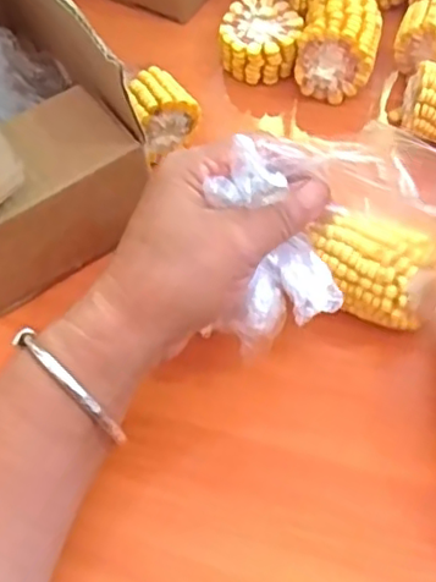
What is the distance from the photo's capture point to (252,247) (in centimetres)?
30.9

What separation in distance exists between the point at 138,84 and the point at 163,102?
0.073 ft

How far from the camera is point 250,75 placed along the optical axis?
1.540ft

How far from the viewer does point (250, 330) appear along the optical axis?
0.326m

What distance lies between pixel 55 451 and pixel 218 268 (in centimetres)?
9.8

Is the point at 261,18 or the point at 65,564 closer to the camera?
the point at 65,564

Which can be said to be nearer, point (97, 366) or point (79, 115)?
point (97, 366)

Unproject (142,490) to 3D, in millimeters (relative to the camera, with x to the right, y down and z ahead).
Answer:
(-35, 93, 351)

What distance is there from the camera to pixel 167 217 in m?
0.310

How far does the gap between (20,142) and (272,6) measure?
0.210m

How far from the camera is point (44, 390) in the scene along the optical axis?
30.3 cm

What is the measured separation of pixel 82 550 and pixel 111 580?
0.060 feet

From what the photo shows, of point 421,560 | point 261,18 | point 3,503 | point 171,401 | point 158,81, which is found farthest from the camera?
point 261,18

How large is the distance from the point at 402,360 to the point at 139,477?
14.4cm

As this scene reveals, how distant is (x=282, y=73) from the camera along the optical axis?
1.540 ft

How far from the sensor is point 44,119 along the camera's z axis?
0.377 meters

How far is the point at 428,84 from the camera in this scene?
0.403 metres

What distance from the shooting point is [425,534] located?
0.330 m

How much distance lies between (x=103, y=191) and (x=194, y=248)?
93mm

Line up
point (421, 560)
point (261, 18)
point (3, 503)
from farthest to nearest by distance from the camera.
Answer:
point (261, 18) > point (421, 560) > point (3, 503)

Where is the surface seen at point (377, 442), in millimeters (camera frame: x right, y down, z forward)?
(77, 72, 354)

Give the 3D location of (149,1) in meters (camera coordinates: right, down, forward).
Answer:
(-0.051, -0.212, 0.510)

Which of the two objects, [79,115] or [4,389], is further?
[79,115]
